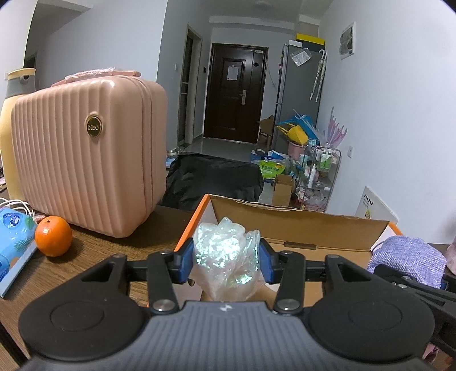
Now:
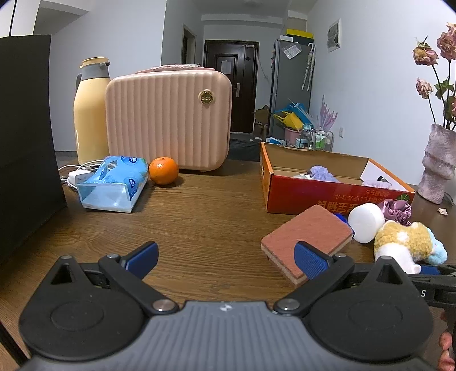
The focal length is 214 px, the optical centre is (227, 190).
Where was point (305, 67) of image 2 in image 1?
[314, 76]
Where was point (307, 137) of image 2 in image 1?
[311, 155]
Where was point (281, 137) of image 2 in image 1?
[284, 151]
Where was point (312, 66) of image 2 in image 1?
[322, 75]
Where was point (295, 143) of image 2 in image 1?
[299, 160]
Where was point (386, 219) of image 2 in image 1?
out of view
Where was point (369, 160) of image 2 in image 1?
[388, 224]
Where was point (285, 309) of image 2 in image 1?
on the gripper
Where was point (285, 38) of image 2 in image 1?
[295, 43]
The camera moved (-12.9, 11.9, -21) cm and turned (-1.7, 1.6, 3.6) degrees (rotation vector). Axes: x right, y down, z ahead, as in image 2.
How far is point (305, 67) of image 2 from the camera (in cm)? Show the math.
In image 1: (314, 76)
Lens distortion: too large to triangulate
Depth ≈ 248.3 cm
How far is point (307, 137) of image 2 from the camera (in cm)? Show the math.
In image 1: (311, 155)
Lens distortion: too large to triangulate
Depth ≈ 196.1 cm
